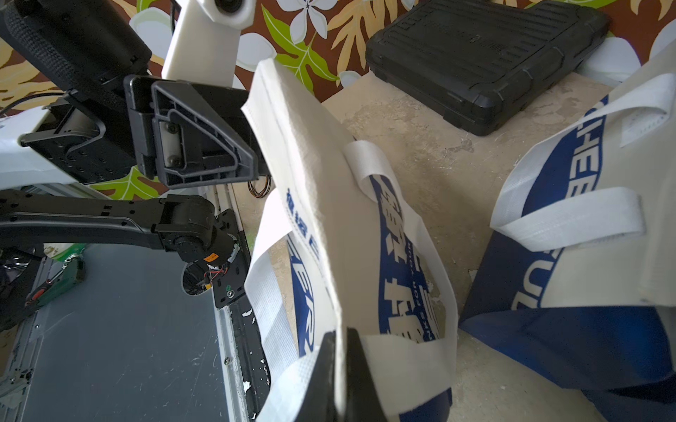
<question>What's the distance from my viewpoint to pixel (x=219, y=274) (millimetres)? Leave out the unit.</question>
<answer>456</answer>
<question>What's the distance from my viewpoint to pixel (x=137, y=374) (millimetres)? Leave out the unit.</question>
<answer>420</answer>
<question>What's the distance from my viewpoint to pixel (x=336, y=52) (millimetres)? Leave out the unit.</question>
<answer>625</answer>
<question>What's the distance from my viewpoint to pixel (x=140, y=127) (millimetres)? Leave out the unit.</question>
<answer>157</answer>
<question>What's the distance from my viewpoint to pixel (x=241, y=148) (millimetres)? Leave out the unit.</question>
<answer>137</answer>
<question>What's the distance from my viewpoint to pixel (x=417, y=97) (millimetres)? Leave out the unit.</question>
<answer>515</answer>
